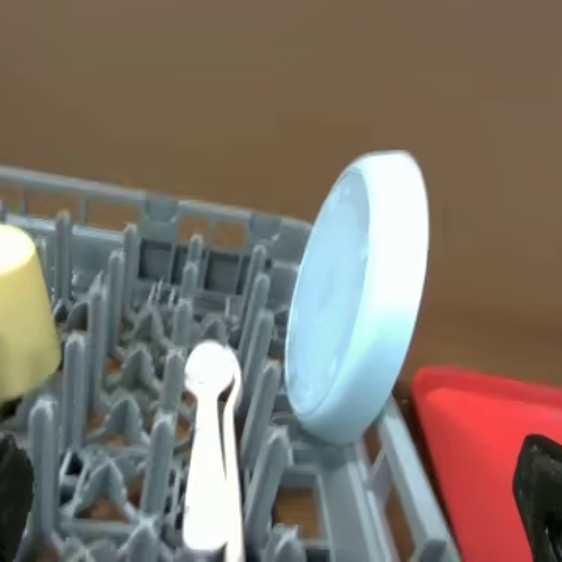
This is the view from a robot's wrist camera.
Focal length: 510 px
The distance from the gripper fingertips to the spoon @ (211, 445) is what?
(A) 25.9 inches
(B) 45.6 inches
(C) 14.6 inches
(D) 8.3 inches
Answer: (D) 8.3 inches
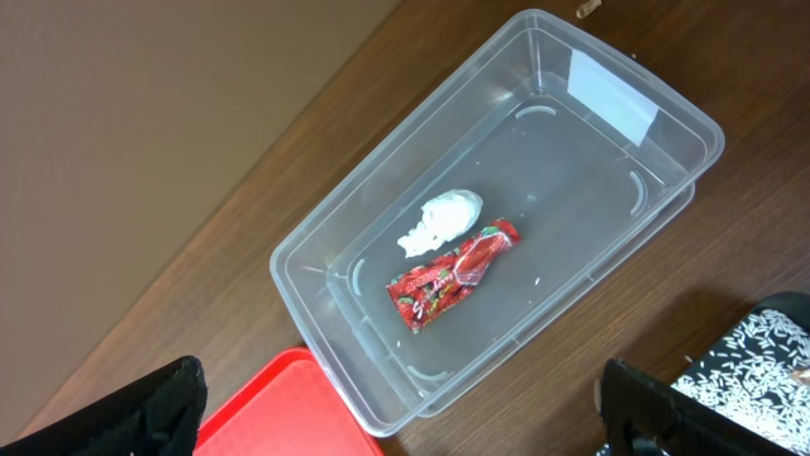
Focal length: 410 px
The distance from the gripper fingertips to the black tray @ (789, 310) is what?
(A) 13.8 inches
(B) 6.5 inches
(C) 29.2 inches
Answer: (A) 13.8 inches
